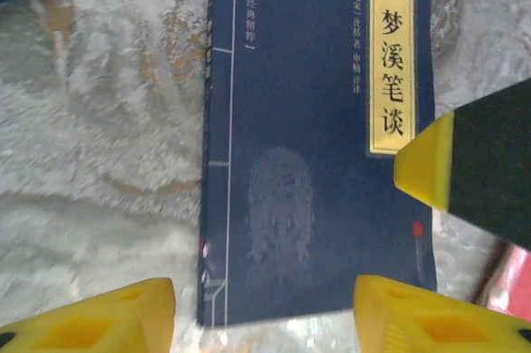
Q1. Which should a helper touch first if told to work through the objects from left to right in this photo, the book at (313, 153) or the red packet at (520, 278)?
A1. the book

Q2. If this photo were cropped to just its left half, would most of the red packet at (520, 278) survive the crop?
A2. no

